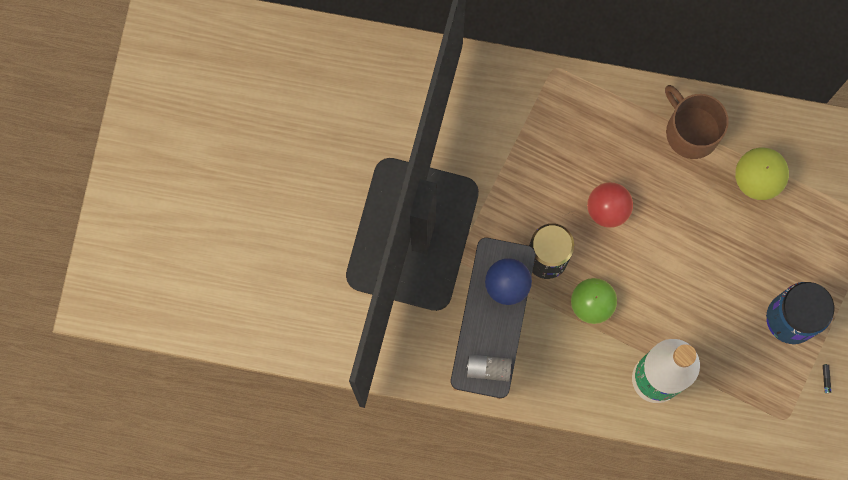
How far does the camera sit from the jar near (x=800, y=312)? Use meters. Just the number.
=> 2.5
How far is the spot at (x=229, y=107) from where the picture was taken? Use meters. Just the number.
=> 2.7
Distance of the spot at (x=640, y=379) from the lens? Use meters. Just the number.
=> 2.5
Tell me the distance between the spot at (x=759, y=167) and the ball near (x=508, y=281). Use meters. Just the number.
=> 0.5
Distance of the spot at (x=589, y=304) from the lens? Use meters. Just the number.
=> 2.6
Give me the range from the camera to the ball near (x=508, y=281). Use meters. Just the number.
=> 2.4
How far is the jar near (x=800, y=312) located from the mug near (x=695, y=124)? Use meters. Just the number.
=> 0.4
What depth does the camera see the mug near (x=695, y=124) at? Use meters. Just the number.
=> 2.7
